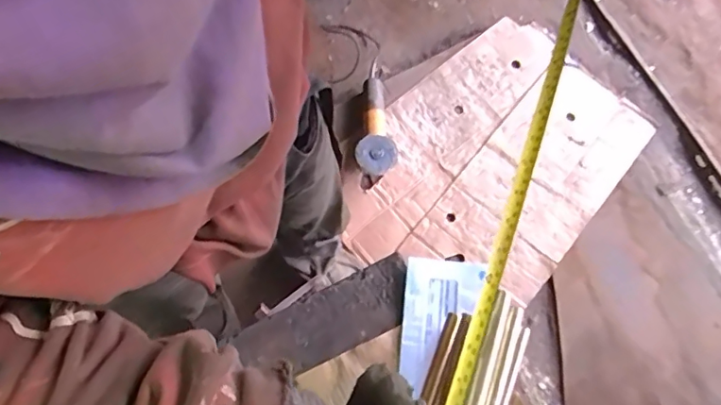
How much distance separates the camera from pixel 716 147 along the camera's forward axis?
133.5cm

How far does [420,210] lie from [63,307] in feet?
3.414

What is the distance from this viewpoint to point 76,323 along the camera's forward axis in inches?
13.34

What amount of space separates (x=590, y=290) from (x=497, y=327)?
96.0cm

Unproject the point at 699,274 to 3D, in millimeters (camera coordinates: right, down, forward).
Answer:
(793, 169, 1264)

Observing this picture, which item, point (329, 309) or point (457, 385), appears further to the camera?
point (329, 309)

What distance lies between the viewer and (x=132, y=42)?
167mm

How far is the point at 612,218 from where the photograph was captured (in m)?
1.246

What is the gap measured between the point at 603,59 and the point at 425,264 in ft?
3.560

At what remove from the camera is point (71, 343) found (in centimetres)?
32.9

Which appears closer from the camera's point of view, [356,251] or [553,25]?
[356,251]

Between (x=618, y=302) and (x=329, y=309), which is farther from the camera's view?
(x=618, y=302)

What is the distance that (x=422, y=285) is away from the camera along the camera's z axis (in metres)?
0.608

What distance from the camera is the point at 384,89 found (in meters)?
1.388

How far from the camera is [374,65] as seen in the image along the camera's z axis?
1384 millimetres

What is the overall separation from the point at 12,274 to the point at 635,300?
4.158ft

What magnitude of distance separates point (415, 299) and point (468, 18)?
1.073 metres

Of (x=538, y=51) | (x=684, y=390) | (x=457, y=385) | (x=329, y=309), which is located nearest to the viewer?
(x=457, y=385)

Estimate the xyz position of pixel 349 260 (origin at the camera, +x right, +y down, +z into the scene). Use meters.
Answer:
(-0.027, 0.138, 1.270)

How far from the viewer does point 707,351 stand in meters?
1.201

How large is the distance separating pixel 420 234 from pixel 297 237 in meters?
0.488

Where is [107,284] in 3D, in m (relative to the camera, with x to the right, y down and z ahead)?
(-0.164, 0.053, 0.343)

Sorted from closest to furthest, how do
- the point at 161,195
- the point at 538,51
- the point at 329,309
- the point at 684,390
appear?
1. the point at 161,195
2. the point at 329,309
3. the point at 684,390
4. the point at 538,51
